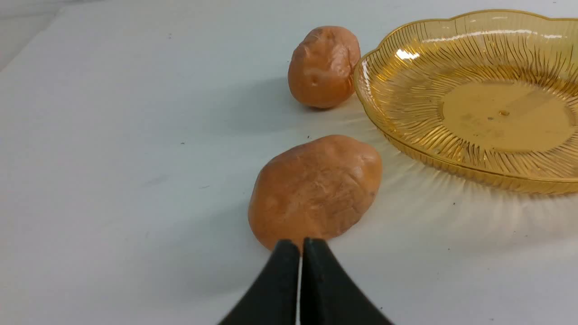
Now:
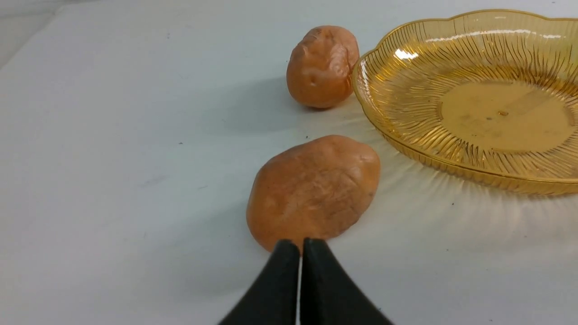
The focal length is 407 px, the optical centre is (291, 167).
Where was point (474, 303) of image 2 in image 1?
[476, 302]
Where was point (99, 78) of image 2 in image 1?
[101, 78]
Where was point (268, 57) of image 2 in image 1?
[269, 57]
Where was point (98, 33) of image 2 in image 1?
[100, 33]
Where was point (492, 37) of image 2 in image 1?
[493, 37]
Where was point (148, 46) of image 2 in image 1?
[150, 47]
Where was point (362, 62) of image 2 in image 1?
[363, 62]
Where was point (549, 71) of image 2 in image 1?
[550, 71]
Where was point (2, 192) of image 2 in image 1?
[5, 192]
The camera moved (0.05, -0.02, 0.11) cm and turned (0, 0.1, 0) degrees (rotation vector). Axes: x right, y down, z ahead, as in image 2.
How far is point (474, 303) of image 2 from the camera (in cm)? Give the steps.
Match in image 1: (476, 302)
Lens distortion: small
Without the rotation = (476, 302) rotated by (0, -0.1, 0) degrees = (475, 302)
Shift in x = 475 - 474 = 1 px, too small to triangulate
Estimated depth ≈ 23.5 cm
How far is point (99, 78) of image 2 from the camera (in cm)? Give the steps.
Match in image 1: (101, 78)
Lens distortion: small
Without the rotation = (101, 78) rotated by (0, -0.1, 0) degrees = (100, 78)
Shift in x = 100 - 99 = 1 px, too small to triangulate
Estimated depth ≈ 46.8 cm
